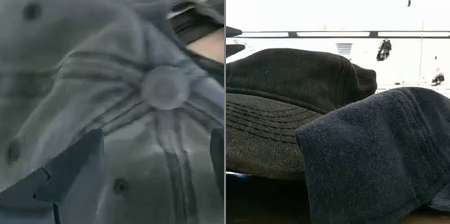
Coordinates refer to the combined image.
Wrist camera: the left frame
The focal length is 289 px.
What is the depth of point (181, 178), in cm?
12.0
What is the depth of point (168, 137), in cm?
12.4
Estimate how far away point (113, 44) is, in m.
0.13
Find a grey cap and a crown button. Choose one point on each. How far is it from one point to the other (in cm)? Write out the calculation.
Grey cap: at (155, 52), depth ≈ 13.1 cm
Crown button: at (164, 88), depth ≈ 12.5 cm
Offset across the image ≈ 1.7 cm
Depth offset = 13.1 - 12.5 = 0.6 cm
Distance = √(offset across the image² + depth offset²) = √(1.7² + 0.6²) = 1.8 cm
